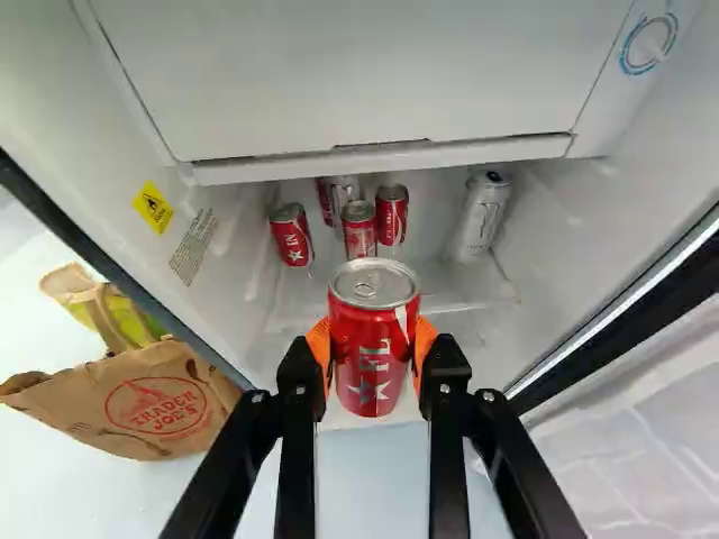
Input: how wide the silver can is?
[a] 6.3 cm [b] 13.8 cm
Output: [a] 6.3 cm
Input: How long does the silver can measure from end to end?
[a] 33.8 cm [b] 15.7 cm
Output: [b] 15.7 cm
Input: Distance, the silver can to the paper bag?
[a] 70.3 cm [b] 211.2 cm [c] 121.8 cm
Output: [a] 70.3 cm
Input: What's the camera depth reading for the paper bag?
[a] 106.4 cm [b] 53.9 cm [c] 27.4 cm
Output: [b] 53.9 cm
